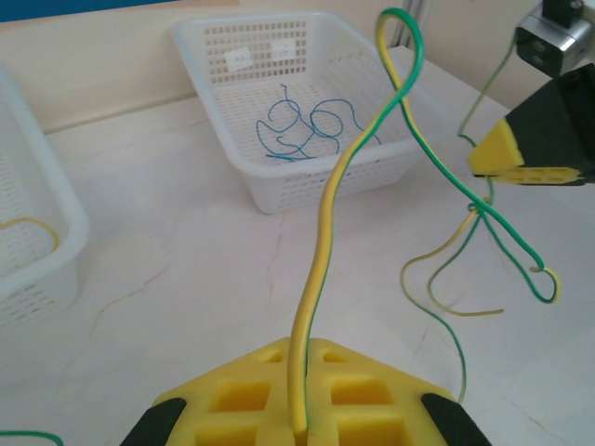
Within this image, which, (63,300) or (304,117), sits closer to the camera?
(63,300)

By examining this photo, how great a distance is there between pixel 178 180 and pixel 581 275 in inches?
19.22

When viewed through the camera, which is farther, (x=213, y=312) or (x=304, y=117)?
(x=304, y=117)

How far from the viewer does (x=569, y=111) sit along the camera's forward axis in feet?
0.720

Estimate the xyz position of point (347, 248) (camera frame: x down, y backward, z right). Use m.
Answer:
(0.029, -0.408, 0.055)

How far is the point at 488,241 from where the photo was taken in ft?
1.430

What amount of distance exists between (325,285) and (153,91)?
41.4 centimetres

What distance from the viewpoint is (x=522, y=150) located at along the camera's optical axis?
0.231m

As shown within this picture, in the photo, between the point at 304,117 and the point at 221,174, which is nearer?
the point at 221,174

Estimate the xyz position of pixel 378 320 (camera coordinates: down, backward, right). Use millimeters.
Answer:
(95, -355, 78)

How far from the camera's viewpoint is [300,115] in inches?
21.88

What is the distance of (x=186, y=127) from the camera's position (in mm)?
520

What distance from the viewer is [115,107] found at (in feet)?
1.786

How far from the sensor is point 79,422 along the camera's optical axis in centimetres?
27.5

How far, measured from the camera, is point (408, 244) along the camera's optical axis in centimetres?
42.1

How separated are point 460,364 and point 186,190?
1.141ft

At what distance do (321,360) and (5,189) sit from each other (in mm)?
472

